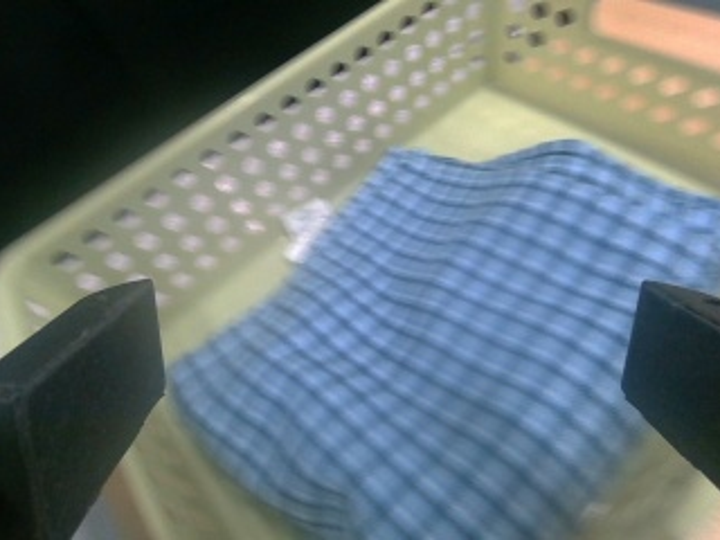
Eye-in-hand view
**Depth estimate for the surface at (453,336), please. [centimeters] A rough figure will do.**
17 cm

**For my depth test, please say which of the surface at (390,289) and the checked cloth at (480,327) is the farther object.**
the surface at (390,289)

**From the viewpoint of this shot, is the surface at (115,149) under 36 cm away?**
nope

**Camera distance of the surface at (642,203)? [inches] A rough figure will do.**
7 in

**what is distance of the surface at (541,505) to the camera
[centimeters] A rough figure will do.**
14 cm

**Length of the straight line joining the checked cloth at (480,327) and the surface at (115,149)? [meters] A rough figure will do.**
0.84 m

